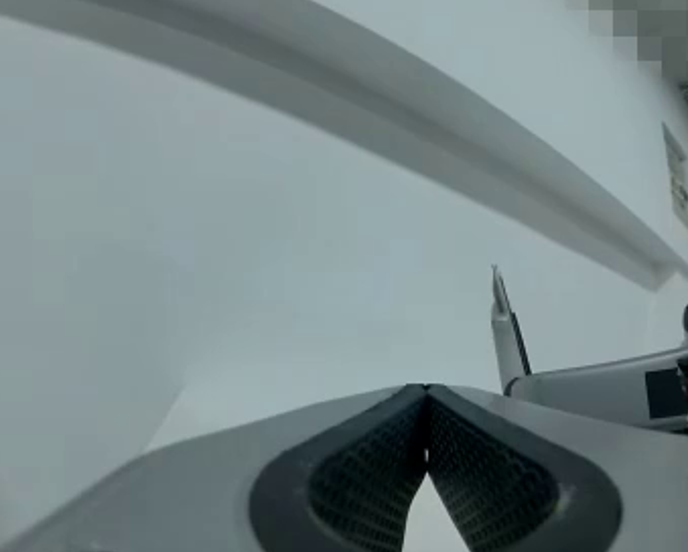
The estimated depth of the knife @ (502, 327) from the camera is 15.4 centimetres.
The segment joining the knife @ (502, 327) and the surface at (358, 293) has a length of 49.8 centimetres.
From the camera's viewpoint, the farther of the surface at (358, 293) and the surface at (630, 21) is the surface at (630, 21).
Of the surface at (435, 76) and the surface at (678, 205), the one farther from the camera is the surface at (678, 205).
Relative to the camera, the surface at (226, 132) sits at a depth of 58.3 centimetres.
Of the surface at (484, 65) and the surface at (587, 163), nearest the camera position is the surface at (484, 65).
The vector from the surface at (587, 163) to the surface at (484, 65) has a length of 43.0 centimetres.
